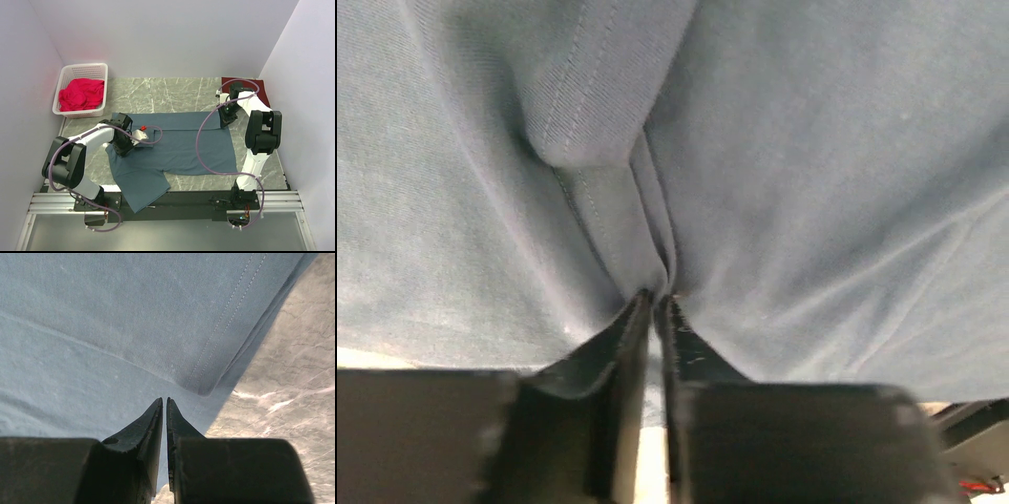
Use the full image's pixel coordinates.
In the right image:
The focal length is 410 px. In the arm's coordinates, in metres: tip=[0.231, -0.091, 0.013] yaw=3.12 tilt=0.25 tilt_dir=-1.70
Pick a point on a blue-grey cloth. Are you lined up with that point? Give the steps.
Blue-grey cloth: pixel (809, 157)
Where the gripper would land: (655, 295)
Error right in the image ≈ 0.047 m
Error up in the image ≈ 0.054 m
Image right, in the arm's axes = (cos(yaw), sin(yaw)) = (cos(3.12), sin(3.12)) = (-1.000, 0.022)
Image up, in the arm's axes = (-sin(yaw), cos(yaw)) = (-0.022, -1.000)
Move = error right · image right + error up · image up = 0.047 · (-1.000, 0.022) + 0.054 · (-0.022, -1.000) = (-0.048, -0.053) m
Goal = tip + move = (0.231, -0.091) + (-0.048, -0.053) = (0.183, -0.144) m
Distance to move = √((-0.048)² + (-0.053)²) = 0.072 m
Lined up (within 0.02 m)? 0.072 ≥ 0.02, so no
